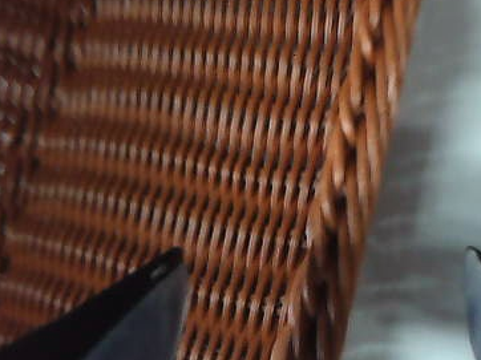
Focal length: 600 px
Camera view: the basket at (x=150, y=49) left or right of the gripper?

left

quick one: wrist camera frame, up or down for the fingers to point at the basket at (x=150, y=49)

up

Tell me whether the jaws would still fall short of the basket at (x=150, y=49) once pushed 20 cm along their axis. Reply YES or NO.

NO

